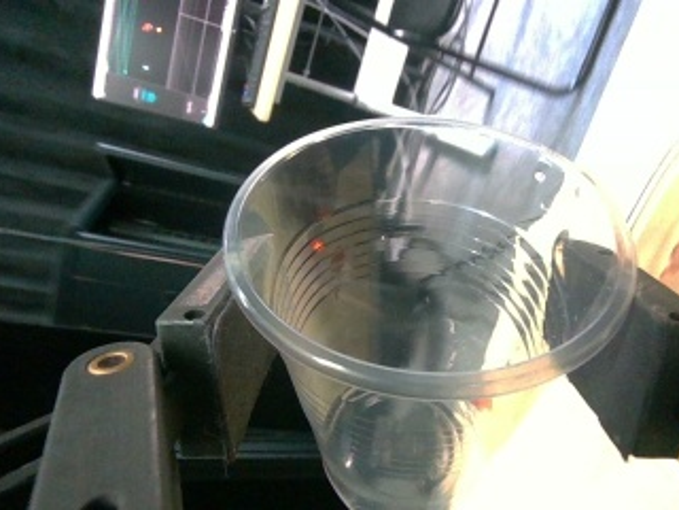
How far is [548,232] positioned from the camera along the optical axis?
0.096 m

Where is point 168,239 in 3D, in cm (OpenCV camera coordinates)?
(-67.7, -6.3, 188.6)

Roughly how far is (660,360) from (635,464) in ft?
0.965

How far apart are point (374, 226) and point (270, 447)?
127.1 cm

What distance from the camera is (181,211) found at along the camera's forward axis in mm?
1873

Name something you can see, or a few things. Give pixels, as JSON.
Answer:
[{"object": "clear plastic cup", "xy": [421, 264]}]

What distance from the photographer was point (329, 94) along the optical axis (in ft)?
5.358

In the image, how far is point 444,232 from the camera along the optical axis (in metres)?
0.128

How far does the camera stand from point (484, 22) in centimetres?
164.3

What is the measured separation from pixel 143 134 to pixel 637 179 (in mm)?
1864

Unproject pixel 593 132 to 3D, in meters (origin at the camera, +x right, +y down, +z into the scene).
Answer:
(0.214, -0.103, 0.373)

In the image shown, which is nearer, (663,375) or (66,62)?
(663,375)

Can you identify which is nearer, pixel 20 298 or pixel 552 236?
pixel 552 236

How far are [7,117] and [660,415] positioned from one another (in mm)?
2181

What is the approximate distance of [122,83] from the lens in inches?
59.76

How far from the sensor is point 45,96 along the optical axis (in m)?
1.765

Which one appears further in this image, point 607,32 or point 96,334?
point 96,334

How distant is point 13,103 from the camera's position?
1.756m
